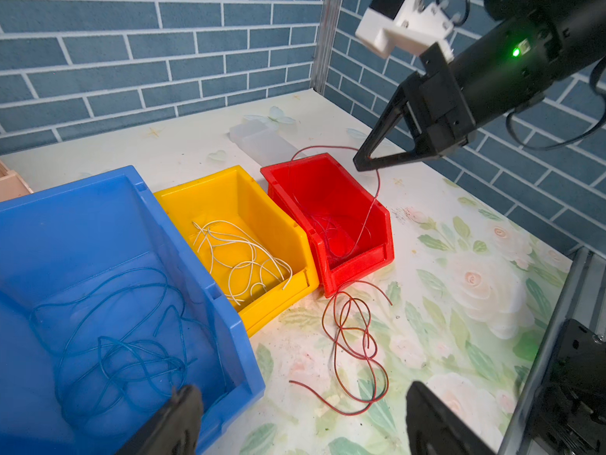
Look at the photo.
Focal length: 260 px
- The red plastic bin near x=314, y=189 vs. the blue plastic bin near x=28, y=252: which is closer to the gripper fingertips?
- the blue plastic bin
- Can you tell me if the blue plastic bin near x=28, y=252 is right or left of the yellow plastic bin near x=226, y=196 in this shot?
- left
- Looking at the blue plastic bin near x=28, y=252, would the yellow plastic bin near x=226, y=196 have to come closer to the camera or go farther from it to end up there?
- closer
